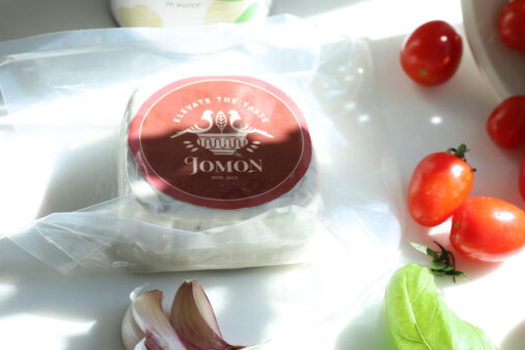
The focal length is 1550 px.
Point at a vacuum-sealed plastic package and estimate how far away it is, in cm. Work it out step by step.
Pixel: (200, 147)
Endpoints: (17, 129), (391, 164)
Size in the image = √((391 - 17)² + (164 - 129)²) = 376 px
True size ≈ 13.8 cm
Depth = focal length · true size / size in the image = 1550 · 13.8 / 376 = 56.9 cm
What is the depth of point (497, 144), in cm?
60.6
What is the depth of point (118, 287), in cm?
54.6
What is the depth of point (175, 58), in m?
0.608
